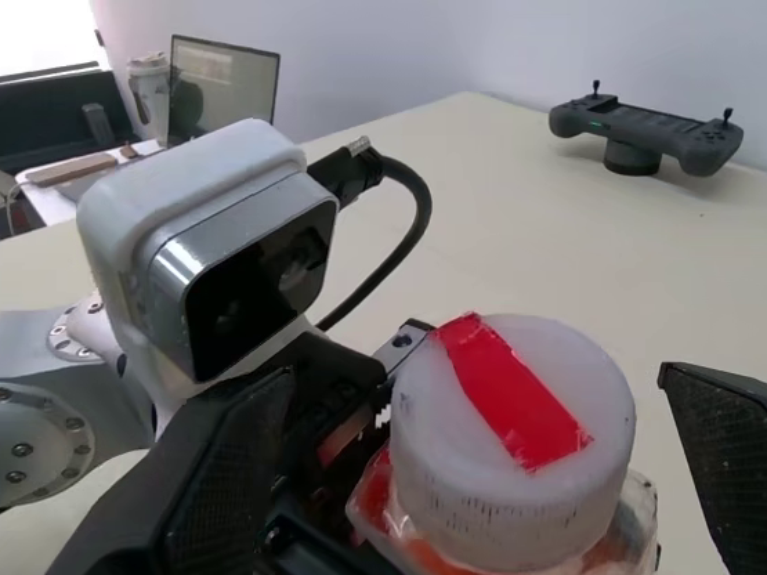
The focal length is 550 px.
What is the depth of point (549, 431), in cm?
9.4
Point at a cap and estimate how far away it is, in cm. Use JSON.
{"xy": [513, 434], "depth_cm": 9.4}
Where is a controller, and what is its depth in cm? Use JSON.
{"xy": [643, 134], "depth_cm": 60.2}
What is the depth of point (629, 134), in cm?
61.3
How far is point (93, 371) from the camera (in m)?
0.191
